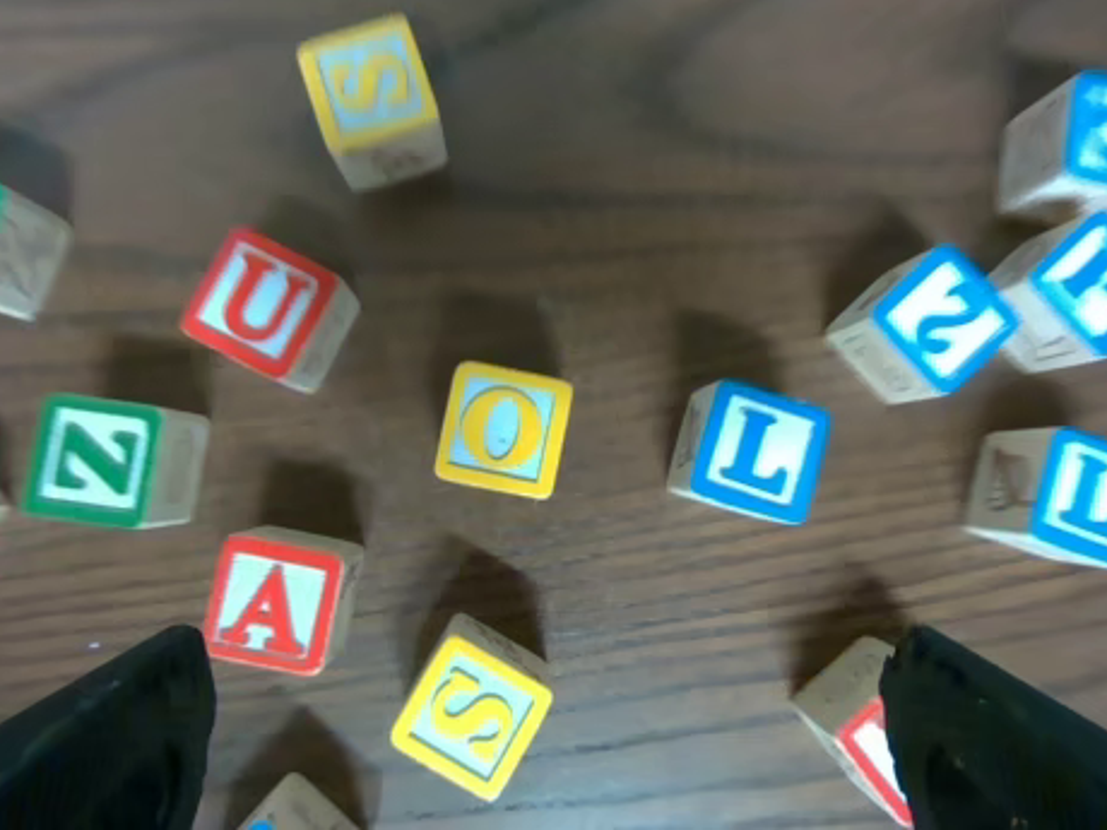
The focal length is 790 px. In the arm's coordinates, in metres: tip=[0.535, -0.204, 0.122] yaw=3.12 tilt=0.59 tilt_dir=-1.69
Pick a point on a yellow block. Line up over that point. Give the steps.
Yellow block: pixel (506, 407)
Where the gripper would land: (508, 577)
Gap right in the image: about -0.002 m
Gap up in the image: about 0.044 m
Image right, in the arm's axes = (cos(yaw), sin(yaw)) = (cos(3.12), sin(3.12)) = (-1.000, 0.022)
Image up, in the arm's axes = (-sin(yaw), cos(yaw)) = (-0.022, -1.000)
Move = gap right * image right + gap up * image up = -0.002 * (-1.000, 0.022) + 0.044 * (-0.022, -1.000) = (0.001, -0.044) m
Goal = tip + move = (0.535, -0.204) + (0.001, -0.044) = (0.536, -0.248) m
Length of the move = sqrt(0.001^2 + (-0.044)^2) = 0.044 m
Lined up before the move (within 0.02 m)? 0.044 >= 0.02, so no
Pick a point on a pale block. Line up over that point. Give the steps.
Pale block: pixel (1096, 140)
Where the gripper would land: (508, 577)
Gap right in the image: about 0.155 m
Gap up in the image: about 0.118 m
Image right, in the arm's axes = (cos(yaw), sin(yaw)) = (cos(3.12), sin(3.12)) = (-1.000, 0.022)
Image up, in the arm's axes = (-sin(yaw), cos(yaw)) = (-0.022, -1.000)
Move = gap right * image right + gap up * image up = 0.155 * (-1.000, 0.022) + 0.118 * (-0.022, -1.000) = (-0.158, -0.115) m
Goal = tip + move = (0.535, -0.204) + (-0.158, -0.115) = (0.377, -0.319) m
Length of the move = sqrt((-0.158)^2 + (-0.115)^2) = 0.195 m
Lined up before the move (within 0.02 m)? 0.195 >= 0.02, so no
